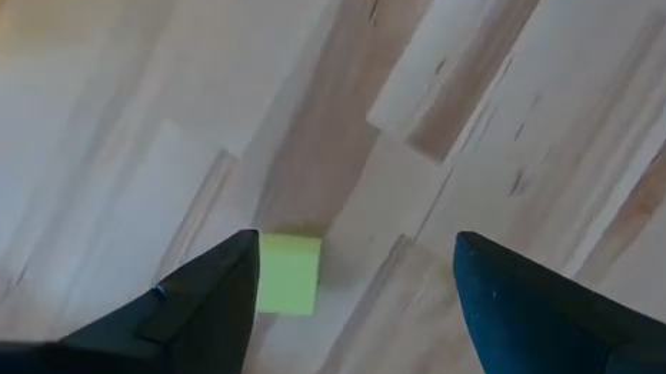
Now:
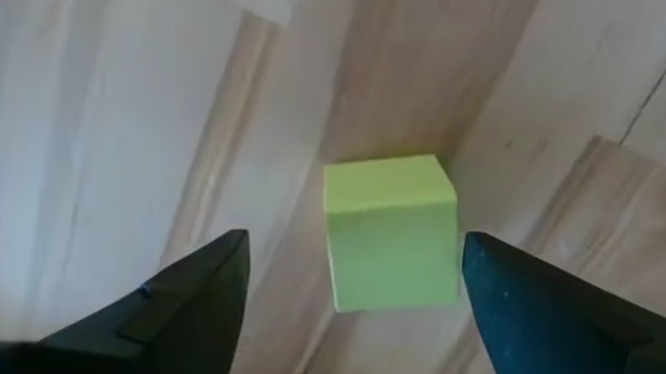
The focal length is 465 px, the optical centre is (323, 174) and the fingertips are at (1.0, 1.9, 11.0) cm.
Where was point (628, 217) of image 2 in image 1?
[422, 289]
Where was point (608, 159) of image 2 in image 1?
[408, 250]
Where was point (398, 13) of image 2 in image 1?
[297, 158]
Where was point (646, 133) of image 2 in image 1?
[428, 237]
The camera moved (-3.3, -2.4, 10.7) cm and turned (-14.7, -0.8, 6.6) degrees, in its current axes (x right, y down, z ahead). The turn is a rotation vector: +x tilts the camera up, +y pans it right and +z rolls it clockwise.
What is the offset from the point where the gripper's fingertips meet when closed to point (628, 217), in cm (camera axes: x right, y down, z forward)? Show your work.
Match in image 1: (422, 289)
Lens distortion: small
Without the rotation = (422, 289) rotated by (14.7, 0.8, -6.6) degrees = (432, 156)
Shift in x = 432 - 628 = -196 px
Pixels from centre = 432 - 323 = 109 px
Depth = (focal length · move right - pixels from centre · move ahead) / shift = (465 · (-3.3) - 109 · 10.7) / (-196) = (-1534.5 - 1166.3) / (-196) = -2700.8 / (-196) = 13.8 cm
Right of the camera ≈ 9.2 cm
Down from the camera ≈ 1.3 cm
From the fingertips = (right, down, depth) - fingertips = (9.2, 1.3, 13.8) - (1.0, 1.9, 11.0) = (8.2, -0.6, 2.8) cm
Between the fingers? no
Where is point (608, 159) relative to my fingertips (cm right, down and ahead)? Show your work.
Match in image 1: (408, 250)
Lens distortion: small
Without the rotation = (408, 250) rotated by (14.7, 0.8, -6.6) degrees = (415, 120)
Shift in x = 415 - 608 = -193 px
Pixels from centre = 415 - 323 = 92 px
Depth = (focal length · move right - pixels from centre · move ahead) / shift = (465 · (-3.3) - 92 · 10.7) / (-193) = (-1534.5 - 984.4) / (-193) = -2518.9 / (-193) = 13.1 cm
Right of the camera = (x - centre x) · depth / focal length = (608 - 323) · 13.1 / 465 = 8.0 cm
Down from the camera = (y - centre y) · depth / focal length = (159 - 174) · 13.1 / 465 = -0.4 cm
From the fingertips = (right, down, depth) - fingertips = (8.0, -0.4, 13.1) - (1.0, 1.9, 11.0) = (7.0, -2.3, 2.1) cm
Between the fingers? no
